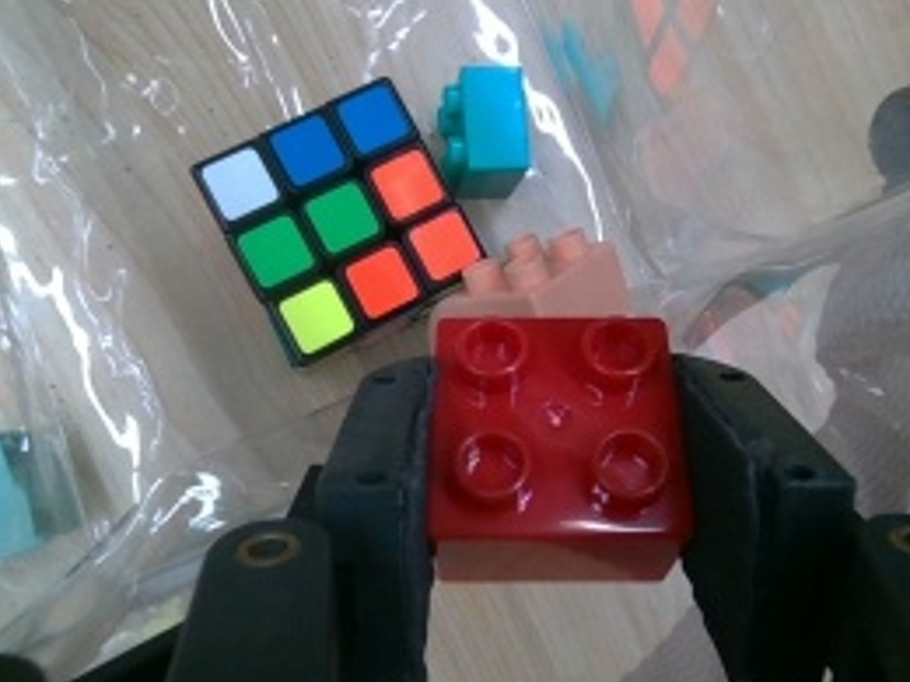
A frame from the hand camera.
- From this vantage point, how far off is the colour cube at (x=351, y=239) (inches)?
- It's about 7.5in away.
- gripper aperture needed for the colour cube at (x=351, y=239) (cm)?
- Just about 5.3cm.
